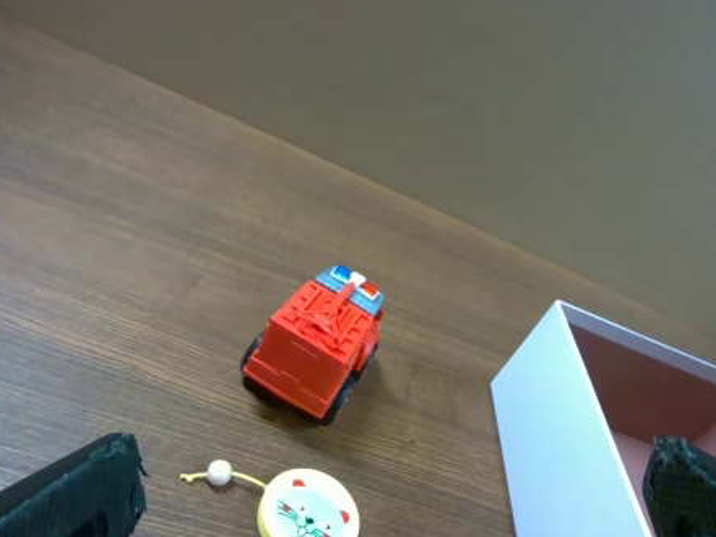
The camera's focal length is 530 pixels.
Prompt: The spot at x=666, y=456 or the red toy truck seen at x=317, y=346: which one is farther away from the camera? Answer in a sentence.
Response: I think the red toy truck seen at x=317, y=346.

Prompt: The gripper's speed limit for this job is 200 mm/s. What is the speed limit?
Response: The speed limit is 200 mm/s.

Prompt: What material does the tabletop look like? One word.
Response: Wood

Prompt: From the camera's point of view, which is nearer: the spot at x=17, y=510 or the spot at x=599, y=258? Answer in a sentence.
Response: The spot at x=17, y=510 is closest.

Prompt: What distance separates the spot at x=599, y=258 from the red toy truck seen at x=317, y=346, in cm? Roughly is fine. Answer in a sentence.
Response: It comes to 49 centimeters.

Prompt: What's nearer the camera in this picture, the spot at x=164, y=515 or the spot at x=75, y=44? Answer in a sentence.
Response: That's the spot at x=164, y=515.

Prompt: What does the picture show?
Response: A red toy truck, a round toy with an animal face and a beaded string, and an open white box sit on a brown wood-look surface, with dark gripper fingers at the edges.

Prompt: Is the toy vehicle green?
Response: No, it's red.

